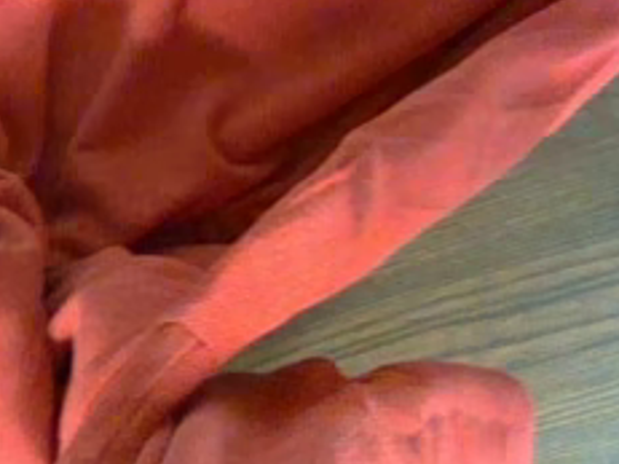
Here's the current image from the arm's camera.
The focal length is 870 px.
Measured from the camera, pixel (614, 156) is 13.4 inches away.
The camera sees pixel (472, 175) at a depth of 10.9 inches.
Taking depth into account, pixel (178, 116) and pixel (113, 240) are 1.9 inches apart.
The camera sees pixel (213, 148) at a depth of 12.2 inches.
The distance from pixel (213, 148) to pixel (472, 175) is 3.6 inches.
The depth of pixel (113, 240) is 12.1 inches.
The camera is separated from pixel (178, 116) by 12.3 inches.
